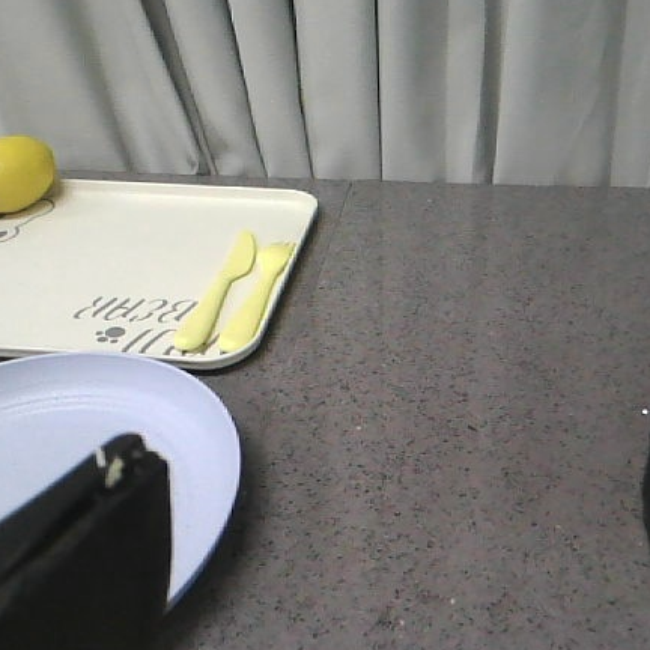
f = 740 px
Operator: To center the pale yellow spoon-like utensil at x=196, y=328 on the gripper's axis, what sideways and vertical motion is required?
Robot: 13.8 cm to the left, 14.4 cm down.
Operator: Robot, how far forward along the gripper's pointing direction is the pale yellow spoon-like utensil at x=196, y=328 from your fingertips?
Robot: Roughly 37.2 cm.
